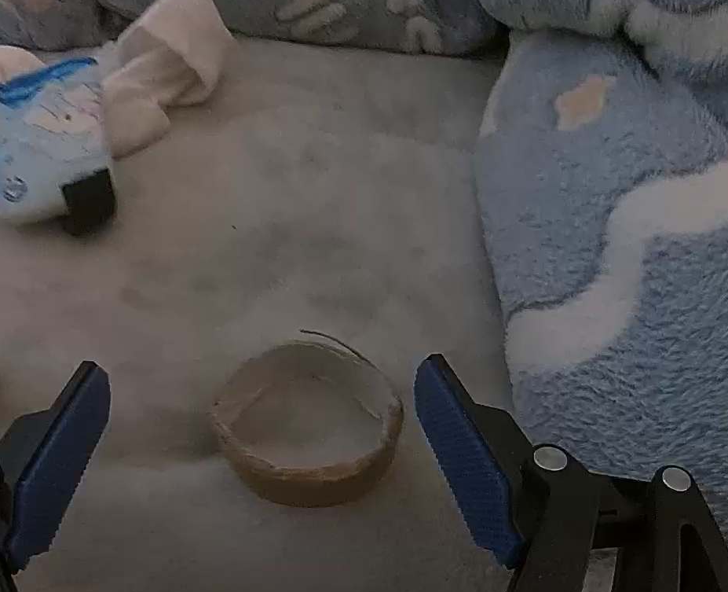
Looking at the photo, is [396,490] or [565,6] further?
[565,6]

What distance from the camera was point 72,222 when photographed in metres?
0.16

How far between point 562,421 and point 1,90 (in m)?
0.25

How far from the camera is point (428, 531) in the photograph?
121 millimetres

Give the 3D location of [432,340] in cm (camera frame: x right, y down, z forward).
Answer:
(2.3, 1.5, 16.3)

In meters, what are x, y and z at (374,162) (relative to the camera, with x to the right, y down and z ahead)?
(0.006, -0.062, 0.220)

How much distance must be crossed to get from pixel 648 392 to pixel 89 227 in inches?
7.59

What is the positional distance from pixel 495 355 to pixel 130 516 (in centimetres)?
12.4

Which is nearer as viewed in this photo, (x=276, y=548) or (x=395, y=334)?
(x=276, y=548)

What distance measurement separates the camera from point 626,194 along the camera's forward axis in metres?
0.12

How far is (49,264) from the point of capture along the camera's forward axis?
0.528 ft

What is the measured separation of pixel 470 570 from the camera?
0.376 feet

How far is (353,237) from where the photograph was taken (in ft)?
0.61

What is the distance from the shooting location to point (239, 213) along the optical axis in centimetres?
18.9

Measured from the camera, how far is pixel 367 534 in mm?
120

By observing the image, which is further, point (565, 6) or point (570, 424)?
point (565, 6)

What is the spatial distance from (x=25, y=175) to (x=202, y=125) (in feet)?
0.35

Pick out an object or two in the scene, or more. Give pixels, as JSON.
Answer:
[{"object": "bunched blue-and-white blanket", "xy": [656, 34]}, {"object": "low cardboard ring", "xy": [310, 427]}]
